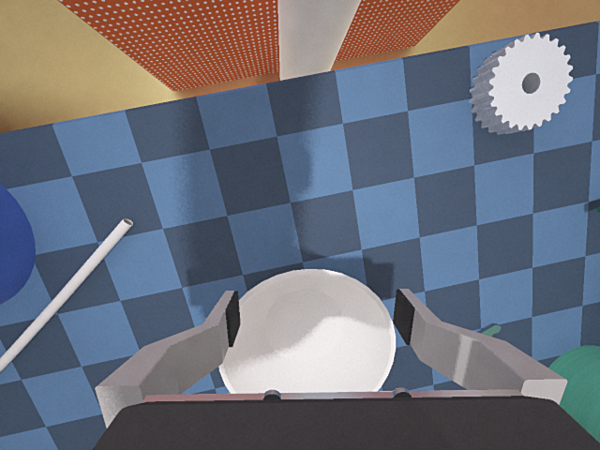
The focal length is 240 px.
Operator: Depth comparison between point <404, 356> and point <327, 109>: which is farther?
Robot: Point <404, 356>
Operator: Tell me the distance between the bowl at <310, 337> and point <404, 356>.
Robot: About 3 inches
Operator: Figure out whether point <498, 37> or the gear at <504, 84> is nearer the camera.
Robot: The gear at <504, 84>
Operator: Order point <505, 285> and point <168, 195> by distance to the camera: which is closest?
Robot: Point <168, 195>
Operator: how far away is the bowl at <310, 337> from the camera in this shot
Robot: About 7 inches
